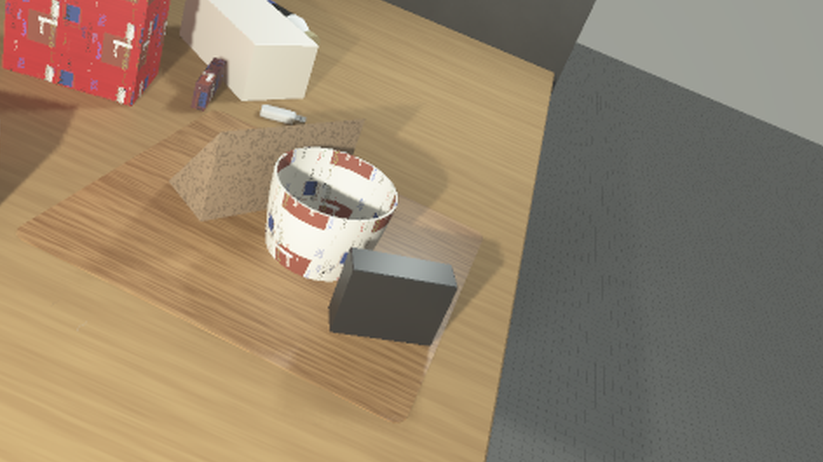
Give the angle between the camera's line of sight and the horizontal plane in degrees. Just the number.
33
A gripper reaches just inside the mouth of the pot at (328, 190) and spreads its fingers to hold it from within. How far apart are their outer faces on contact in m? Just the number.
0.10
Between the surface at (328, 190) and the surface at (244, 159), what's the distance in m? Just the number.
0.09
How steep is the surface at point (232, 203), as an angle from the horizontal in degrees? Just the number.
90
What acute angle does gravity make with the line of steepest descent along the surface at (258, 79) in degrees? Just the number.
0
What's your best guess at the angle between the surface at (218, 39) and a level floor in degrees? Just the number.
90
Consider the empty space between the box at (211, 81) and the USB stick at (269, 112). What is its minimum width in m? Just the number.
0.05
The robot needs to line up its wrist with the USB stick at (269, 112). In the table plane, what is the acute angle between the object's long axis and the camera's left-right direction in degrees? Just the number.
5
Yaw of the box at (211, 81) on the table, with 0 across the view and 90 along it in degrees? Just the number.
88
